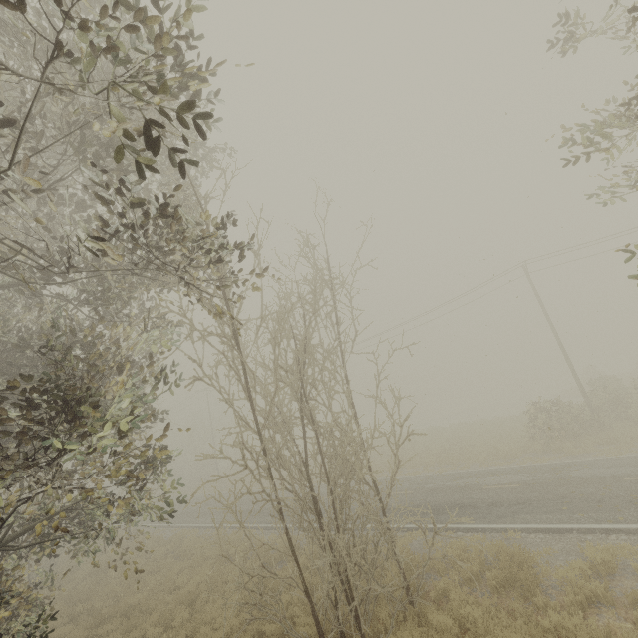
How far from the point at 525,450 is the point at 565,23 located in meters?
20.4

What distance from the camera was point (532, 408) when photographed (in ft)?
65.3

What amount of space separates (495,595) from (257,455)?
647 centimetres

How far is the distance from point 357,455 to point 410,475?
14519 mm

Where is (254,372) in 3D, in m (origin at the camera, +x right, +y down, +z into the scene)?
(-1.40, 1.17, 6.97)

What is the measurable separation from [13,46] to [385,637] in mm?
14138

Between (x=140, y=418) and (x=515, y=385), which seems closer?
(x=140, y=418)

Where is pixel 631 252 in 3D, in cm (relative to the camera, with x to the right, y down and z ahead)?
(458, -97, 468)

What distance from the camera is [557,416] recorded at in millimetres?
19078

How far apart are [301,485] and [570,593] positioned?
20.4 feet

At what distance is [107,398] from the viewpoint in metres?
8.39

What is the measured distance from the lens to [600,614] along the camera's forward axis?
665cm

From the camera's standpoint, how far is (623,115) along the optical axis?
5.68 meters

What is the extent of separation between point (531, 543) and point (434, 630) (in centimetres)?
463

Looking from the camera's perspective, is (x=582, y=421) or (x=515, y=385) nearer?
(x=582, y=421)

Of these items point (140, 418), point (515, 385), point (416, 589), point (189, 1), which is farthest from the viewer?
point (515, 385)

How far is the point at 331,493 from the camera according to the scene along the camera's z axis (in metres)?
7.91

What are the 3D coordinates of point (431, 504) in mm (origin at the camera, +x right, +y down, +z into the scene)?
(4966, 8232, 14125)

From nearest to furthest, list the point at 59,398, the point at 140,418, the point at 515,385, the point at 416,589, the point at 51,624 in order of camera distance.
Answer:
the point at 140,418
the point at 59,398
the point at 416,589
the point at 51,624
the point at 515,385

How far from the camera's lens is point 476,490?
47.0 feet

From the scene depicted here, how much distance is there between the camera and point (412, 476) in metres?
19.9

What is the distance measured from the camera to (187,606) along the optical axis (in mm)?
11008

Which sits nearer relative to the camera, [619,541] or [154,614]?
[619,541]
